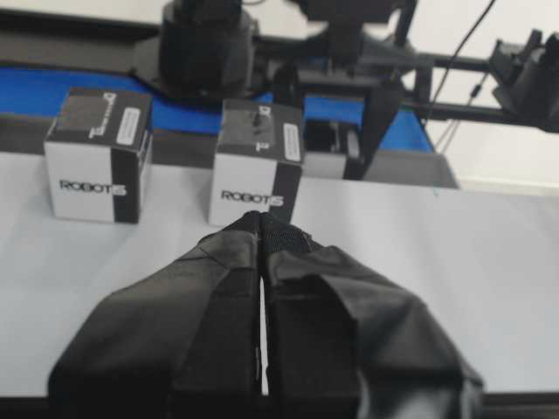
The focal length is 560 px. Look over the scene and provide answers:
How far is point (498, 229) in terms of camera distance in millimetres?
377

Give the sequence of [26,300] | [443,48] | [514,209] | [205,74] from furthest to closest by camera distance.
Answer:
[443,48] > [205,74] > [514,209] > [26,300]

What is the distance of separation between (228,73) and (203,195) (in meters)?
0.43

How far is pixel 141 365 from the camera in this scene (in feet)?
0.20

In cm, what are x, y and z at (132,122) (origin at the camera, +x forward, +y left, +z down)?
(31.3, 7.7, -4.7)

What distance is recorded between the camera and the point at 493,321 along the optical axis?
12.25 inches

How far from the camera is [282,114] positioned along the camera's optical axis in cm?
34.4

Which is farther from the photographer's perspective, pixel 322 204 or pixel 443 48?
pixel 443 48

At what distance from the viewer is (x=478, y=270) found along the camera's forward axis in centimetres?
34.2

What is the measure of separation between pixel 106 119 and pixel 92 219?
60mm

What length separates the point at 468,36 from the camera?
0.69 m

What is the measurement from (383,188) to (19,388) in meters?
0.26

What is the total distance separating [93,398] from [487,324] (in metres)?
0.29

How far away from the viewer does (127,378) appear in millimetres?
61

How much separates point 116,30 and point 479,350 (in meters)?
0.76

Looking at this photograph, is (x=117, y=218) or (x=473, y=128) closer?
(x=117, y=218)

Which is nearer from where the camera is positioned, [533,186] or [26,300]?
[26,300]

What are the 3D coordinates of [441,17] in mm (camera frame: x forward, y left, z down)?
(1615, -502, -551)

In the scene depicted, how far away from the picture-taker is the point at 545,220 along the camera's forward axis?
1.288 ft

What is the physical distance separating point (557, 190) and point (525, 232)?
2.00 meters

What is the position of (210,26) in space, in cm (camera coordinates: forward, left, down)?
(72.4, 7.6, -23.4)

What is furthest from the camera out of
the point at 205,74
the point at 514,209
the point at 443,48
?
the point at 443,48

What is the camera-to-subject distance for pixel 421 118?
84.3 centimetres
